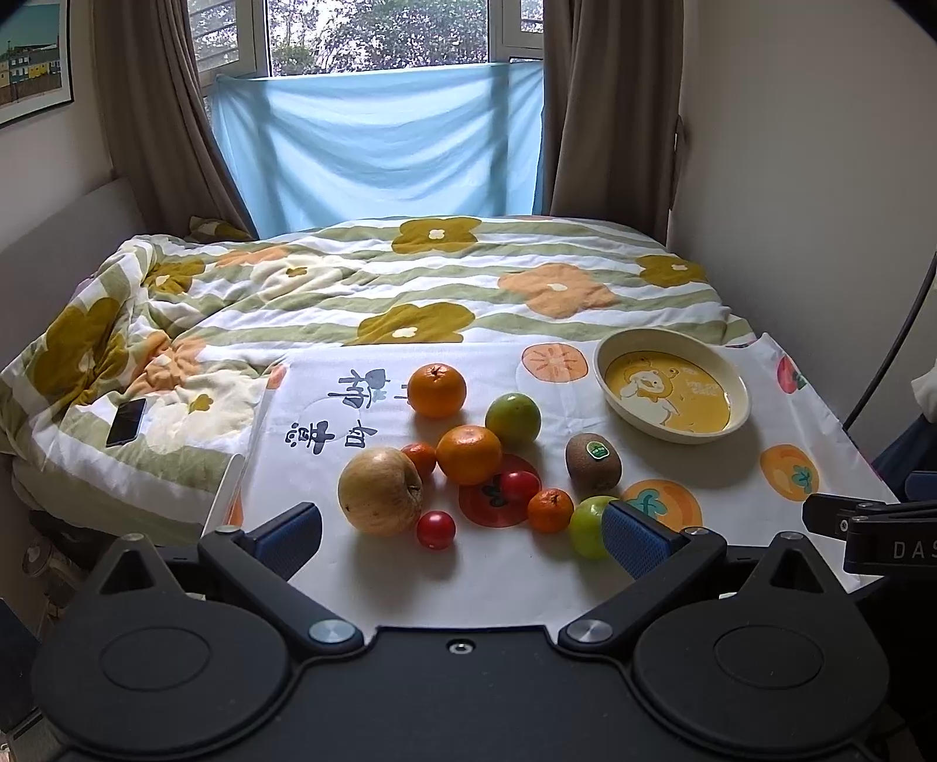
Is the round green fruit at pixel (513, 418) nearer to the camera than the green apple at pixel (589, 525), or the other way round? the green apple
Is the large yellowish apple at pixel (379, 491) nearer to the camera than the flowered quilt at pixel (410, 282), or the other way round? the large yellowish apple
Is the kiwi at pixel (593, 462) nearer to the camera than the phone at pixel (126, 422), or the other way round? the kiwi
The white fruit-print cloth at pixel (527, 575) — depth? Round it. 0.33 m
